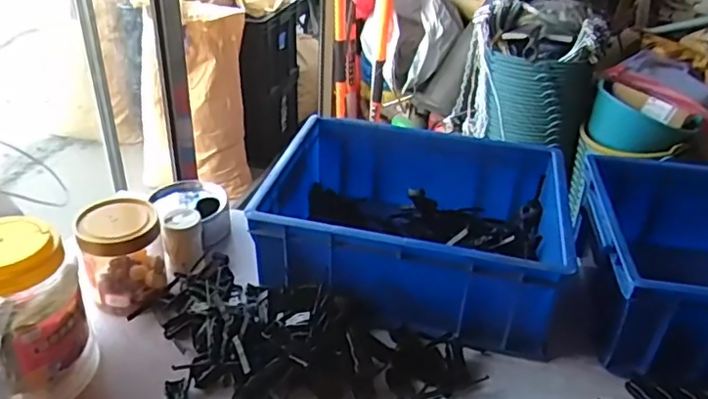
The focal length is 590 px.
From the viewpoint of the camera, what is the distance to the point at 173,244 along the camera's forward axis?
698mm

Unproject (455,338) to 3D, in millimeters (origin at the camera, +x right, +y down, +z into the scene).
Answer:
(105, 145, 615)

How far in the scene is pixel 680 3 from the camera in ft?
7.045

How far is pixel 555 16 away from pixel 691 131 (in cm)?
53.5

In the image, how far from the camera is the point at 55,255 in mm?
519

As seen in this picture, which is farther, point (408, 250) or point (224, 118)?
point (224, 118)

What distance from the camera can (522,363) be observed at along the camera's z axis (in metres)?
0.623

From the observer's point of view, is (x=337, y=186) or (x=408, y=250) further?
(x=337, y=186)

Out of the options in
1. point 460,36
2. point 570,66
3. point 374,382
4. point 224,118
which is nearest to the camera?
point 374,382

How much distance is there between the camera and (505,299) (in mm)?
603

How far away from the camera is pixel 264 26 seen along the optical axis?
6.935 ft

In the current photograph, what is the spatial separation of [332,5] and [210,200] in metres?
1.323

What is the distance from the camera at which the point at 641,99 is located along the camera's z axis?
4.997 ft

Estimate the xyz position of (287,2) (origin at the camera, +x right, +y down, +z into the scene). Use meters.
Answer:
(-0.246, -0.735, 2.203)

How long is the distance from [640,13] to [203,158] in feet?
5.564

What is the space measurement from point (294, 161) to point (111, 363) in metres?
0.306

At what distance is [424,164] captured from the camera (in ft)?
2.654

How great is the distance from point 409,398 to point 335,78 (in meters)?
1.645

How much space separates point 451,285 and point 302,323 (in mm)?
157

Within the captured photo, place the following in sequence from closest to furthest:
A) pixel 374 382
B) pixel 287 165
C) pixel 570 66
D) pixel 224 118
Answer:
pixel 374 382 → pixel 287 165 → pixel 570 66 → pixel 224 118

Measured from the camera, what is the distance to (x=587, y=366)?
626 mm

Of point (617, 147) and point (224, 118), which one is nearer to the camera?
point (617, 147)

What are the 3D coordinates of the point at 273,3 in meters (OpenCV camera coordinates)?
(-0.298, -0.723, 2.178)
